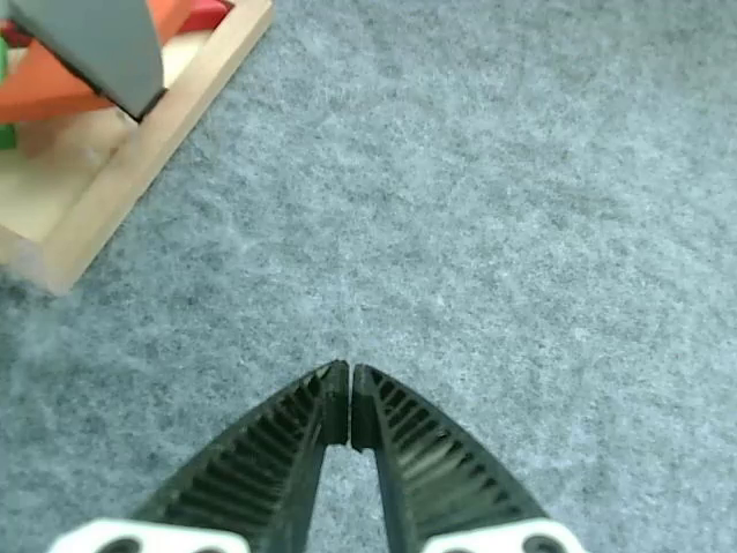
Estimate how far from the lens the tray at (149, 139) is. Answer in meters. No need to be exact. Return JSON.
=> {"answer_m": 0.16}
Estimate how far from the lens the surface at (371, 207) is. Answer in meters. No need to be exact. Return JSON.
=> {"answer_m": 0.17}
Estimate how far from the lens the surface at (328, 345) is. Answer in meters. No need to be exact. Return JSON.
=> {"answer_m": 0.16}
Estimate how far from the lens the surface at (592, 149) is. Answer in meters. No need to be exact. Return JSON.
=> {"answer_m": 0.19}
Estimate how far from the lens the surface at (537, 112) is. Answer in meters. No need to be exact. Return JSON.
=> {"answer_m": 0.20}
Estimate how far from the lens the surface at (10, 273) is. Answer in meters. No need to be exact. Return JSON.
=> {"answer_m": 0.15}
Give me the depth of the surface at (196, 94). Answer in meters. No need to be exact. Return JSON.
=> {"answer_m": 0.17}
